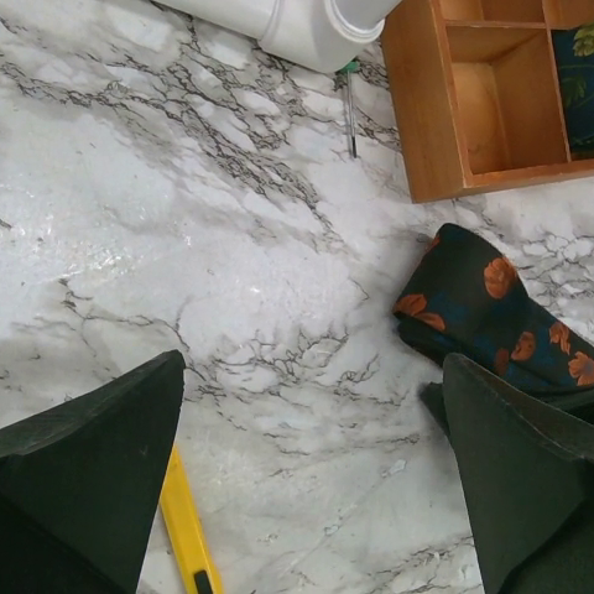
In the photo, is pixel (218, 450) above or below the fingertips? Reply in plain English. In the photo, pixel (218, 450) is below the fingertips.
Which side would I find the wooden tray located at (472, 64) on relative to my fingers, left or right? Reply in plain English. The wooden tray located at (472, 64) lies to the gripper's right.
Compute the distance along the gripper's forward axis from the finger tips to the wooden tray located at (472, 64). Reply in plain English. Along where the gripper points, the separation between its tips and the wooden tray located at (472, 64) is 24.7 cm.
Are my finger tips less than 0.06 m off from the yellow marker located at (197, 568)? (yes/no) no
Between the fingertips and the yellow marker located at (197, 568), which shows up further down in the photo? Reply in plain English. The yellow marker located at (197, 568) is further down in the photo.
